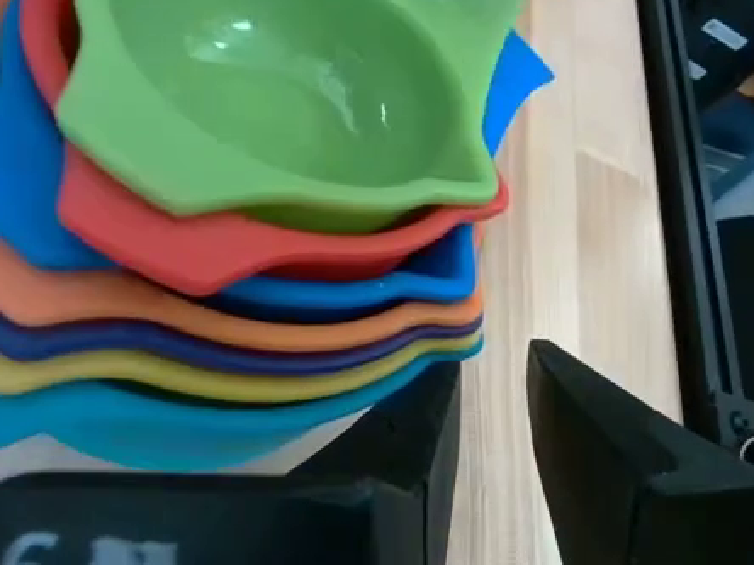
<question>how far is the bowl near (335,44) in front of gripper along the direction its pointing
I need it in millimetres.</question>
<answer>18mm</answer>
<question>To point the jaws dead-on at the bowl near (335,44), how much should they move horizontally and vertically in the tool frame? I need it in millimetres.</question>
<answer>30mm to the left / 59mm up</answer>
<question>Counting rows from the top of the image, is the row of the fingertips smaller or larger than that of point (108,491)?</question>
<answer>smaller</answer>
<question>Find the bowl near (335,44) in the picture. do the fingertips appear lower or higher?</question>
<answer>lower</answer>
